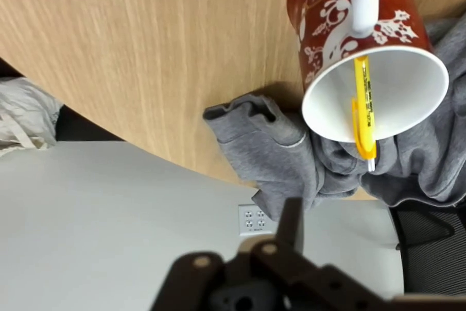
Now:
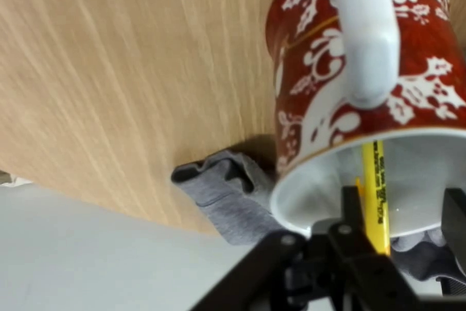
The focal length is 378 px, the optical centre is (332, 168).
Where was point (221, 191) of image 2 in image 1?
[239, 130]
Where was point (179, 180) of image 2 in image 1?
[210, 118]
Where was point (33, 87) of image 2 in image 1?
[121, 34]
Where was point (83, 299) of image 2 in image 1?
[56, 275]
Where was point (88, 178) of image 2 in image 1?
[134, 116]
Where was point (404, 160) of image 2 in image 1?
[388, 86]
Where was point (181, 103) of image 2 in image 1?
[225, 52]
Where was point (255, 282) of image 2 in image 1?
on the gripper
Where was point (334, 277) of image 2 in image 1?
on the gripper
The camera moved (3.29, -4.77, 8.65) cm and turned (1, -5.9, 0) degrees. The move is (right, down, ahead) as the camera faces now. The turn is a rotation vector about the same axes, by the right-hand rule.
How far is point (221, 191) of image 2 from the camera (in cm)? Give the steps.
Same point in image 1: (239, 130)
Lens distortion: small
Corrected for the turn = (239, 130) rotated by (-1, 5.9, 0) degrees = (280, 137)
Parallax in x = 280 - 221 = 59 px
Pixels from centre = 280 - 332 = -52 px
Depth = (focal length * move right - pixels from centre * move ahead) / parallax = (378 * 3.29 - (-52) * 8.65) / 59 = (1243.62 - (-449.8)) / 59 = 1693.42 / 59 = 28.7 cm
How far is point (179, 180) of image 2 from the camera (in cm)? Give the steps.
Same point in image 1: (210, 118)
Lens distortion: small
Corrected for the turn = (210, 118) rotated by (-1, 5.9, 0) degrees = (252, 126)
Parallax in x = 252 - 179 = 73 px
Pixels from centre = 252 - 332 = -80 px
Depth = (focal length * move right - pixels from centre * move ahead) / parallax = (378 * 3.29 - (-80) * 8.65) / 73 = (1243.62 - (-692)) / 73 = 1935.62 / 73 = 26.5 cm
